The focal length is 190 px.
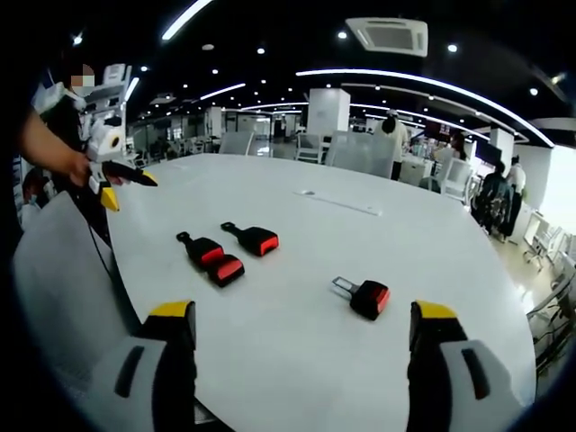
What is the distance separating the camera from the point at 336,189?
74.3 centimetres

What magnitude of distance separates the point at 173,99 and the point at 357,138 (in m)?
6.58

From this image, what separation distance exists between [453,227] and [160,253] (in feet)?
2.89

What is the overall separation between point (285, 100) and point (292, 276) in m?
6.82

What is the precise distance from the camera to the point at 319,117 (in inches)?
181.22

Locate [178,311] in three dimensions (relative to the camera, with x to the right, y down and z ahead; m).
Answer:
(-0.062, 0.049, 0.080)

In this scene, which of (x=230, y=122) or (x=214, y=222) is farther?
(x=230, y=122)

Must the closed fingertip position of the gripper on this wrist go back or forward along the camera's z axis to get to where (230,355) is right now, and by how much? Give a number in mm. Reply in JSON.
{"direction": "forward", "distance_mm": 41}

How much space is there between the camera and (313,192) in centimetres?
69.2

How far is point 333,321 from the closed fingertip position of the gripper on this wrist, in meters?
0.13

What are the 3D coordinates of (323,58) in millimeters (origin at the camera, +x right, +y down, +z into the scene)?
(668, -3734, 3159)

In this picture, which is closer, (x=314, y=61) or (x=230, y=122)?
(x=314, y=61)

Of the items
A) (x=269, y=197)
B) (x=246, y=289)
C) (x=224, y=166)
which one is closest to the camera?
(x=246, y=289)

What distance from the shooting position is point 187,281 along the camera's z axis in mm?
261

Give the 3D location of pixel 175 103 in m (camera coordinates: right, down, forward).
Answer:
(-4.152, -4.100, 4.753)

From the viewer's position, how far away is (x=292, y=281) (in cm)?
28.8

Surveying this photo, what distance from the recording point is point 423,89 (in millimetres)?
3376

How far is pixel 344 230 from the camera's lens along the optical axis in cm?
44.7

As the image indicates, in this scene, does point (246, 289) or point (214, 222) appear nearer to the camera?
point (246, 289)

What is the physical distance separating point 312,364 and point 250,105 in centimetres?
738.5

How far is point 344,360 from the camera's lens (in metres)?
0.17

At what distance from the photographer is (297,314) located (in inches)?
9.10

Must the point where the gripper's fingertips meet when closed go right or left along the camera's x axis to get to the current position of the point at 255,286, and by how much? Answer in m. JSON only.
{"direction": "left", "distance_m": 0.064}

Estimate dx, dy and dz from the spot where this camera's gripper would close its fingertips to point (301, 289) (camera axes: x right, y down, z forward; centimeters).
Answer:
(0.7, 4.1, 14.9)

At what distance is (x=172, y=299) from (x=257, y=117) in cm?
704.0

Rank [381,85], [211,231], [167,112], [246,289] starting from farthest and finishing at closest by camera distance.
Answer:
[167,112]
[381,85]
[211,231]
[246,289]

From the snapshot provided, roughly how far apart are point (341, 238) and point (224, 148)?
5.677ft
